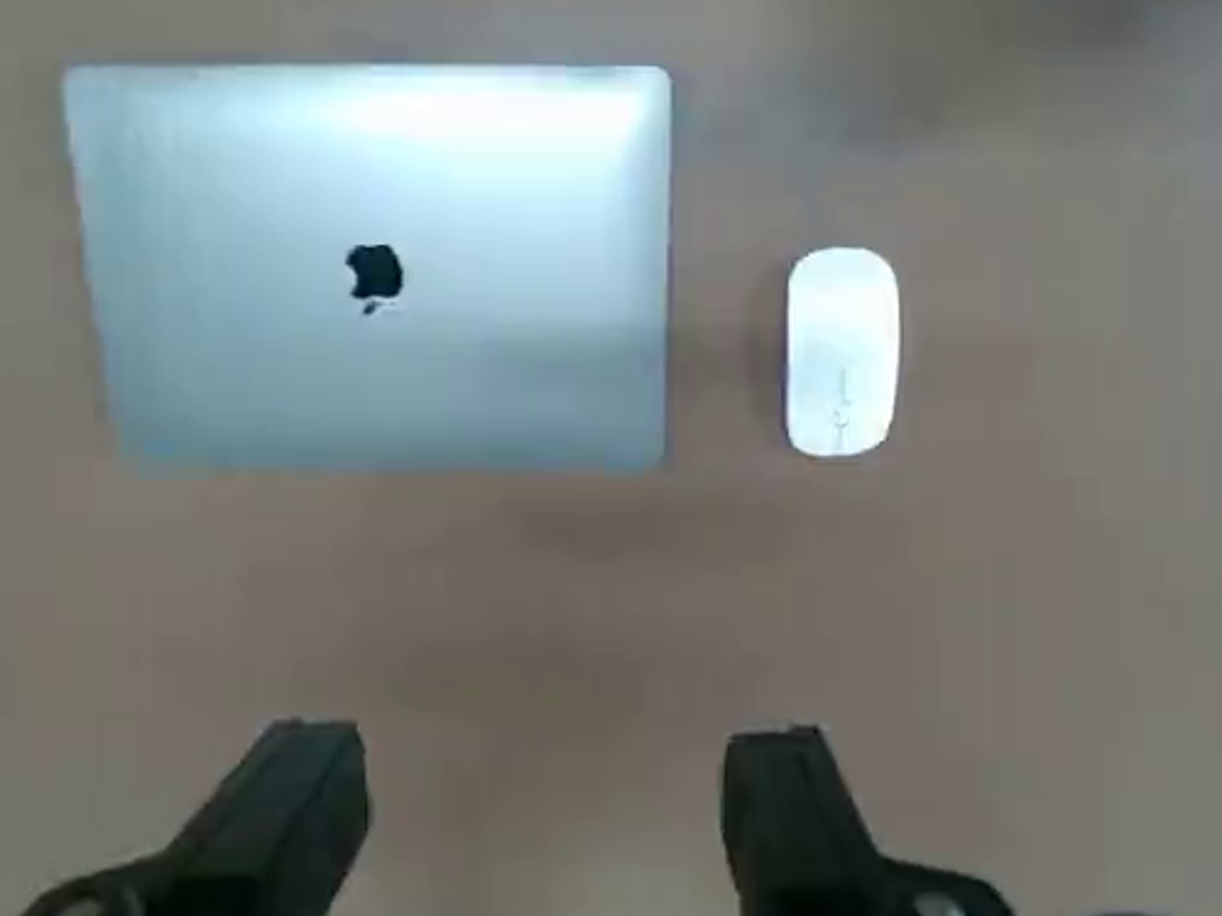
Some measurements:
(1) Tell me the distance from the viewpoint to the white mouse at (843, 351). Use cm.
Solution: Its depth is about 50 centimetres.
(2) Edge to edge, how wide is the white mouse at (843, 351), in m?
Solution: I'd estimate 0.06 metres.
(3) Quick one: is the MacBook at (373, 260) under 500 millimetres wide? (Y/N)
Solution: Y
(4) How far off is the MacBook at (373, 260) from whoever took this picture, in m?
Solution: I'd estimate 0.49 metres.
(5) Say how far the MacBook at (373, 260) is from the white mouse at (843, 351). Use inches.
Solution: About 10 inches apart.
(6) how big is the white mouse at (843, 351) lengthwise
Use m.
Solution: Best guess, 0.11 metres.
